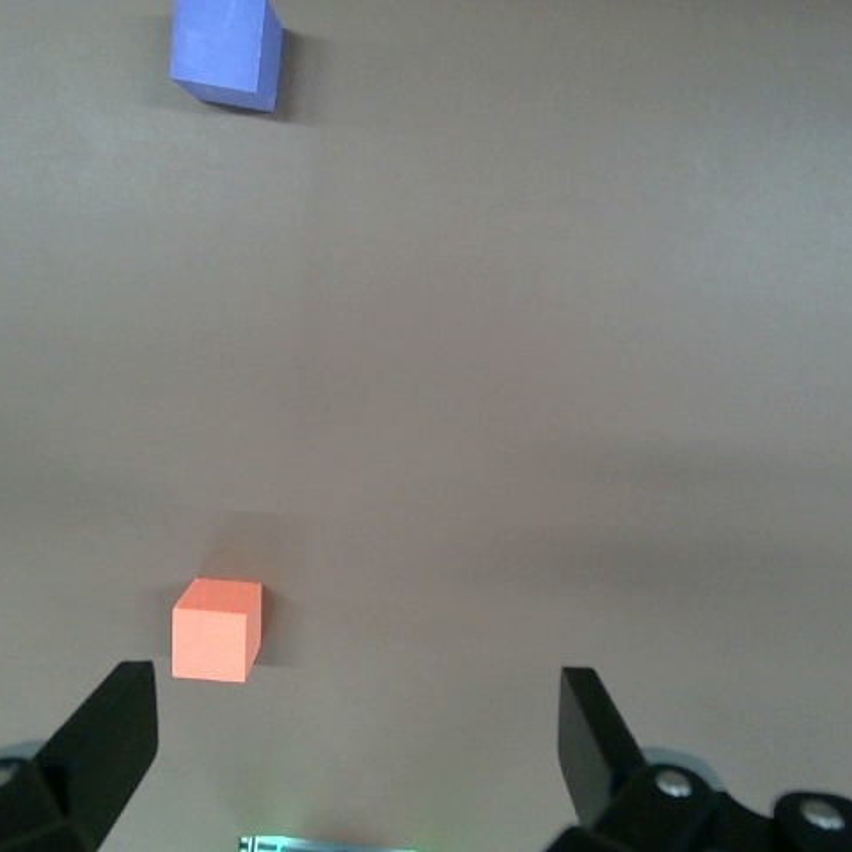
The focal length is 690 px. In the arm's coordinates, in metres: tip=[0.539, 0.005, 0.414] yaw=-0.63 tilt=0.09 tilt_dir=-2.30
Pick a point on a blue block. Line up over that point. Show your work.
Blue block: at (224, 39)
Where the gripper would land: (395, 397)
Gap right in the image ≈ -0.110 m
Gap up in the image ≈ 0.254 m
Image right, in the arm's axes = (cos(yaw), sin(yaw)) = (cos(-0.63), sin(-0.63)) = (0.808, -0.589)
Image up, in the arm's axes = (-sin(yaw), cos(yaw)) = (0.589, 0.808)
Move = gap right * image right + gap up * image up = -0.110 * (0.808, -0.589) + 0.254 * (0.589, 0.808) = (0.061, 0.270) m
Target = tip + move = (0.539, 0.005) + (0.061, 0.270) = (0.600, 0.275) m
Length of the move = sqrt(0.061^2 + 0.270^2) = 0.277 m
Lined up before moving (within 0.02 m)? 0.277 >= 0.02, so no
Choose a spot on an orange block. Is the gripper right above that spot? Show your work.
Orange block: at (217, 616)
Where the gripper would land: (395, 397)
Gap right in the image ≈ -0.146 m
Gap up in the image ≈ -0.170 m
Image right, in the arm's axes = (cos(yaw), sin(yaw)) = (cos(-0.63), sin(-0.63)) = (0.808, -0.589)
Image up, in the arm's axes = (-sin(yaw), cos(yaw)) = (0.589, 0.808)
Move = gap right * image right + gap up * image up = -0.146 * (0.808, -0.589) + (-0.170) * (0.589, 0.808) = (-0.218, -0.051) m
Target = tip + move = (0.539, 0.005) + (-0.218, -0.051) = (0.321, -0.046) m
Length of the move = sqrt((-0.218)^2 + (-0.051)^2) = 0.224 m
Lined up (within 0.02 m)? 0.224 >= 0.02, so no
